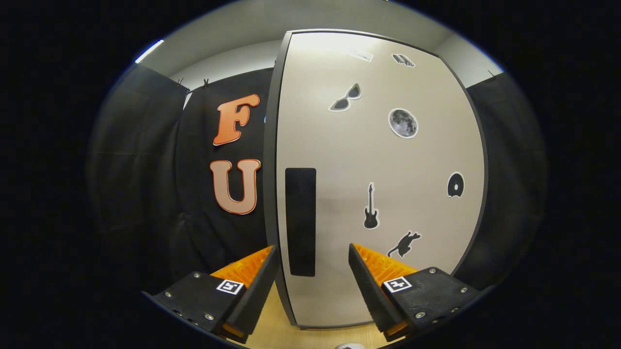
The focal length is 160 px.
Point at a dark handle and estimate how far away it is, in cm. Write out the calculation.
Location: (301, 221)
Edges: (286, 222), (316, 222)
Apparent size = 316 - 286 = 30 px
True size: about 3.9 cm
Depth = focal length * true size / apparent size = 160 * 3.9 / 30 = 20.8 cm
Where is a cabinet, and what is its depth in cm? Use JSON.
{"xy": [383, 194], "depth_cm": 19.3}
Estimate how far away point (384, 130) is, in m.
0.191
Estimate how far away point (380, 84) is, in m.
0.188
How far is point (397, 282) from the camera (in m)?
0.066
